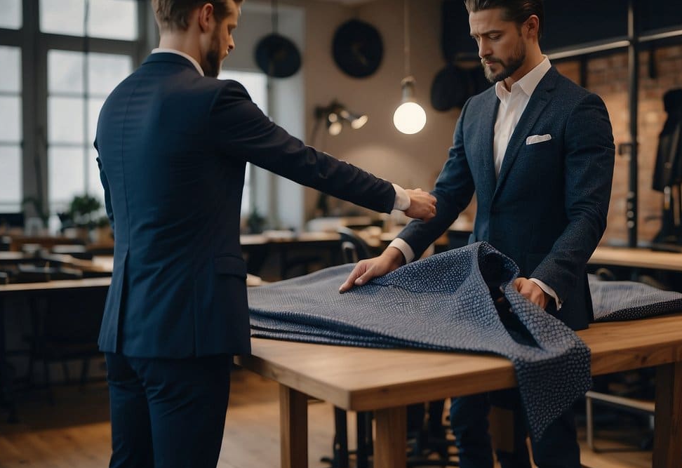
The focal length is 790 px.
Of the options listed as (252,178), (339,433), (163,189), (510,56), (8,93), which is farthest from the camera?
(252,178)

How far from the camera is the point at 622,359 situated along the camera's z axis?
5.43 feet

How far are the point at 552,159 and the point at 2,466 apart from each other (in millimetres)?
2866

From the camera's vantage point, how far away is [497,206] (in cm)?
207

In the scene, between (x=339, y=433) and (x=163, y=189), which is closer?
(x=163, y=189)

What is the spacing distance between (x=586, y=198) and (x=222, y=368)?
0.95m

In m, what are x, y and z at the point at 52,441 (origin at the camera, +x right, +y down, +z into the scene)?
(-1.43, 1.03, 3.97)

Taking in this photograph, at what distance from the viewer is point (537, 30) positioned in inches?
80.4

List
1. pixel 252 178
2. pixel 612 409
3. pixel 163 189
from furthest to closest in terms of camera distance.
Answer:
1. pixel 252 178
2. pixel 612 409
3. pixel 163 189

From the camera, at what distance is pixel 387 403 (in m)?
1.35

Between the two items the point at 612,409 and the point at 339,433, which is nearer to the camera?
the point at 339,433

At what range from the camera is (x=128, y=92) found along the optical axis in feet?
5.65

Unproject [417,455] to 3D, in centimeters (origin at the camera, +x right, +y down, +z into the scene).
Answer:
(34, 100, 352)

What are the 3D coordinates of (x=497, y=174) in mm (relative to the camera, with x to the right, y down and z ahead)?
(419, -160, 2101)

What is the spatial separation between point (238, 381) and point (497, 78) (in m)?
3.72

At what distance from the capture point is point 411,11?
308 inches

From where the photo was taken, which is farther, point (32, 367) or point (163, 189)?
point (32, 367)

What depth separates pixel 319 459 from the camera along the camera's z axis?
358cm

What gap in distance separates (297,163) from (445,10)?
668 centimetres

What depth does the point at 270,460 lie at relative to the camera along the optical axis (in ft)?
11.8

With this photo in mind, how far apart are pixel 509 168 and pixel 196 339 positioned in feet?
2.99

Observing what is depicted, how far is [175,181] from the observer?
64.2 inches

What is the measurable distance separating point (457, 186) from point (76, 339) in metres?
2.94
